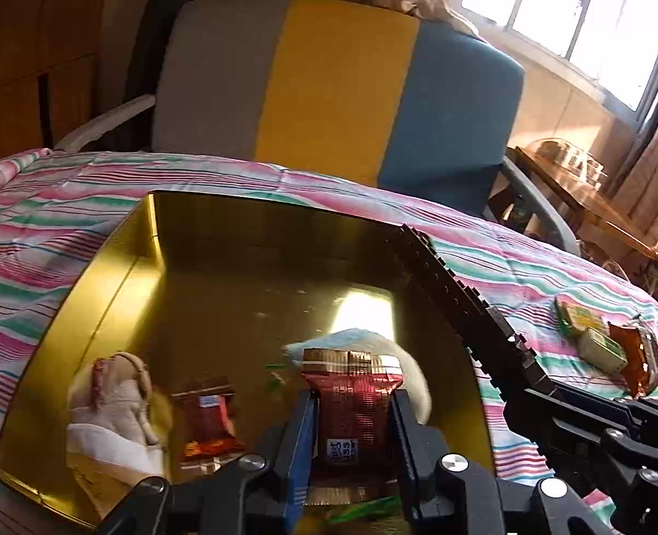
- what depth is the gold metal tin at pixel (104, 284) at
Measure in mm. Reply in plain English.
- The camera sees the gold metal tin at pixel (104, 284) at a depth of 223 mm.
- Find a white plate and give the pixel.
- I can't see the white plate here.
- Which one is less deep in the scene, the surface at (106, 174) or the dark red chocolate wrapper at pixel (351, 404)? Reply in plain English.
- Of the dark red chocolate wrapper at pixel (351, 404) and the surface at (106, 174), the one nearer the lens is the dark red chocolate wrapper at pixel (351, 404).
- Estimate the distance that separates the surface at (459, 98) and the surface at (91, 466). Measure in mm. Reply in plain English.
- Taking depth into account, the surface at (459, 98) and the surface at (91, 466) are 1077 mm apart.
